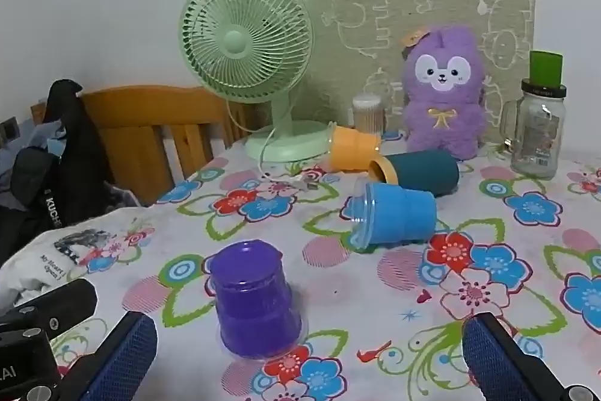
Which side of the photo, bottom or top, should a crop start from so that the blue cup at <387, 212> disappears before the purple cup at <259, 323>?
top
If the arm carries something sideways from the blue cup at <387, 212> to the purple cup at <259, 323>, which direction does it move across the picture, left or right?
left
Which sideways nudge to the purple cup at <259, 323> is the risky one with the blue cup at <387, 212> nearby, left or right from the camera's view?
right
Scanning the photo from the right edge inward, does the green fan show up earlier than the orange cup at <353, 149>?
no
